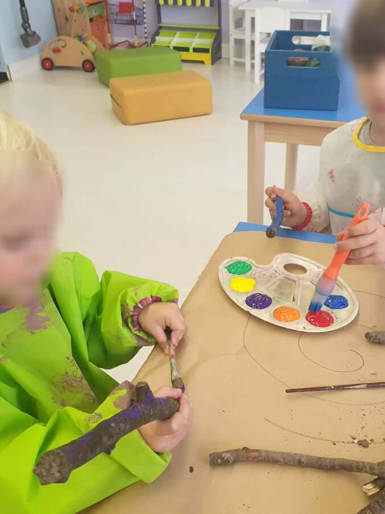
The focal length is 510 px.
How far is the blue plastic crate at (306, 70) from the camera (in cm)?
110.9
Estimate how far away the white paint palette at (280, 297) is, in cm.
65.5
